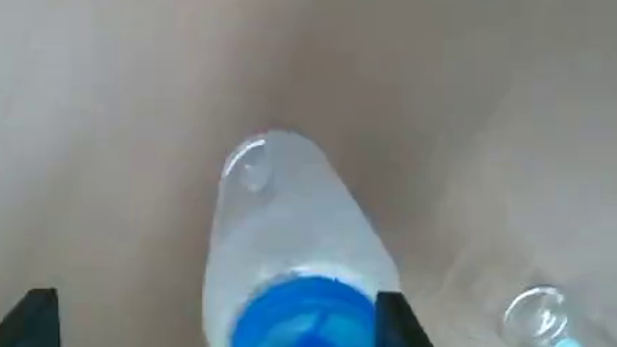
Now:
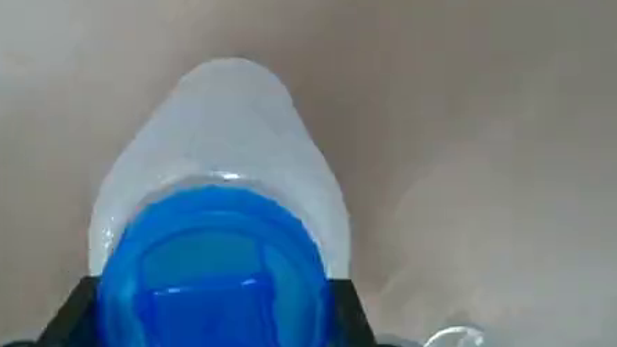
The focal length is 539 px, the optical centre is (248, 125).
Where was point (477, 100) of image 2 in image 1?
[495, 68]
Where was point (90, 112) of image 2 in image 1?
[134, 171]
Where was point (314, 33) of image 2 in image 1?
[323, 46]
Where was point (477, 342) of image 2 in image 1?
[559, 300]
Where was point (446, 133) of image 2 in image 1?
[472, 107]
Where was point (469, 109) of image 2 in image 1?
[489, 79]
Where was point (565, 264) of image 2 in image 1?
out of view
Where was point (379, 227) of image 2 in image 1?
[431, 212]
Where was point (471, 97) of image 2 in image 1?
[487, 67]
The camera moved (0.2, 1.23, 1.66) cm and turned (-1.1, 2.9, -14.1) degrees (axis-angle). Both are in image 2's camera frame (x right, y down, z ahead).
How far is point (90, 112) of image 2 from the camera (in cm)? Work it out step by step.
Same point in image 1: (134, 171)
Lens distortion: small
Corrected for the turn = (134, 171) rotated by (1.1, -2.9, 14.1) degrees = (99, 128)
Disparity in y = 128 - 112 = 16 px
Pixels from centre = 128 - 125 = 3 px
Depth = (focal length × move down - pixels from centre × move ahead) / disparity = (539 × 1.23 - 3 × 1.66) / 16 = (662.97 - 4.98) / 16 = 657.99 / 16 = 41.1 cm
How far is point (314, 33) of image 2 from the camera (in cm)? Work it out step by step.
Same point in image 1: (323, 46)
Lens distortion: small
Corrected for the turn = (323, 46) rotated by (1.1, -2.9, 14.1) degrees = (314, 53)
Disparity in y = 53 - 33 = 20 px
Pixels from centre = 53 - 125 = -72 px
Depth = (focal length × move down - pixels from centre × move ahead) / disparity = (539 × 1.23 - (-72) × 1.66) / 20 = (662.97 - (-119.52)) / 20 = 782.49 / 20 = 39.1 cm
